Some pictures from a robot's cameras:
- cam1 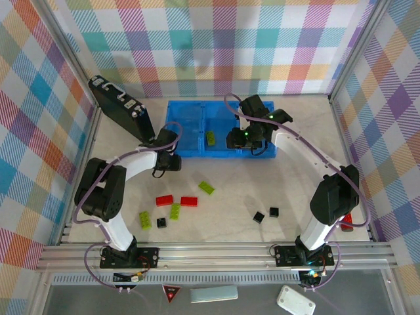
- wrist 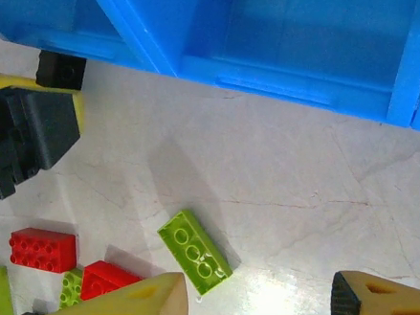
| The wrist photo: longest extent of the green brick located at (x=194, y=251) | 6.4 centimeters |
